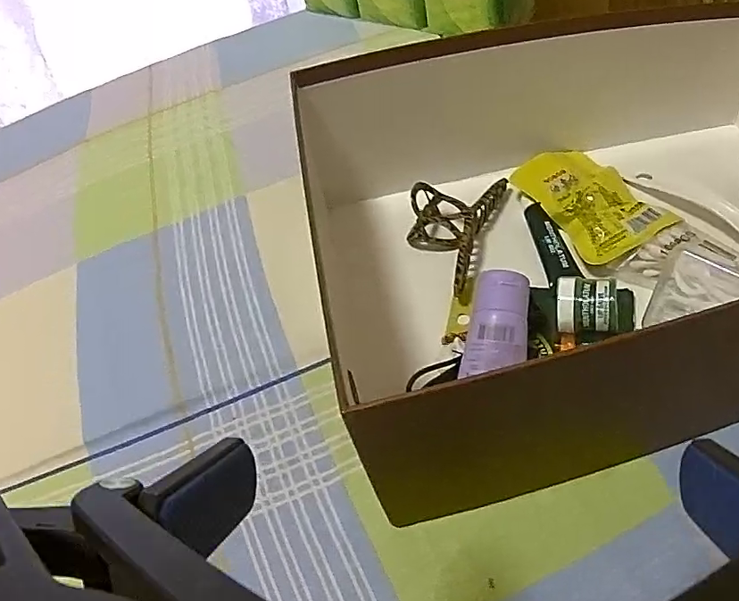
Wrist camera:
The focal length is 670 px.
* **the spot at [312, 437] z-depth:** 0.369 m
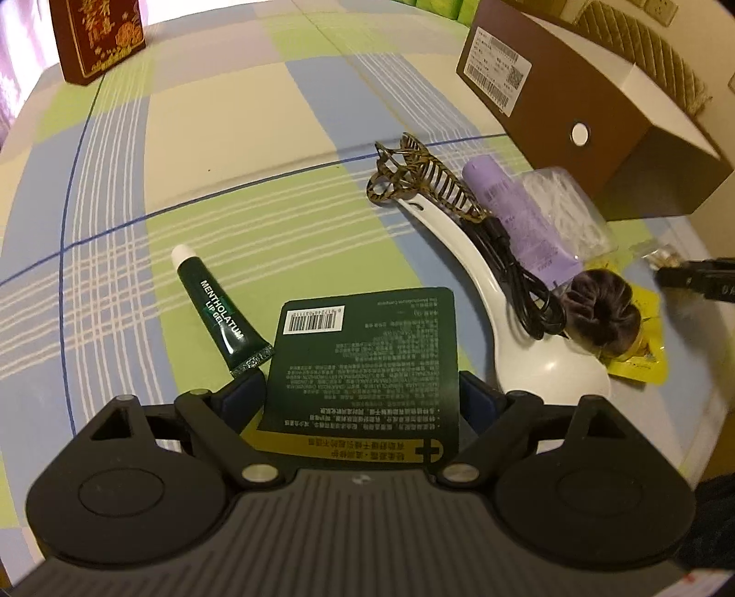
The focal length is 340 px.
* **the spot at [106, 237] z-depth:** 0.182 m
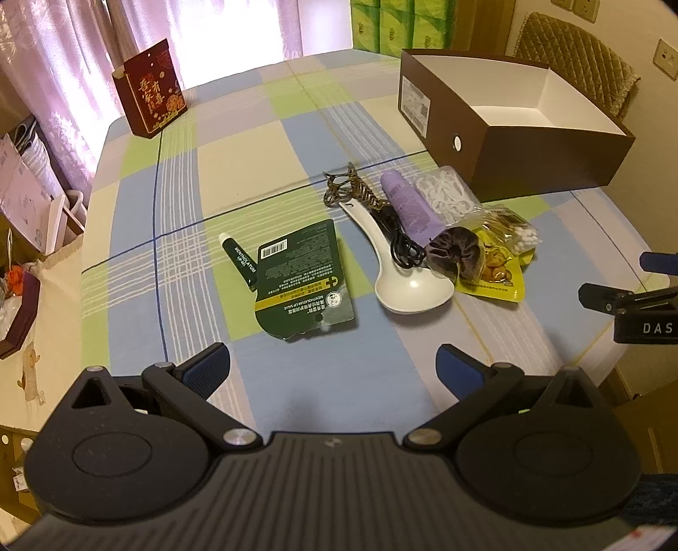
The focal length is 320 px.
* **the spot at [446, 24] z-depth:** 0.503 m
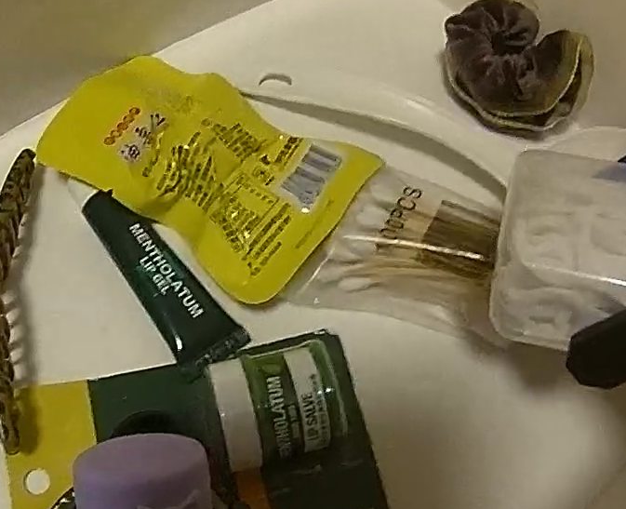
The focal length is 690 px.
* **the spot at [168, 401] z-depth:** 0.205 m
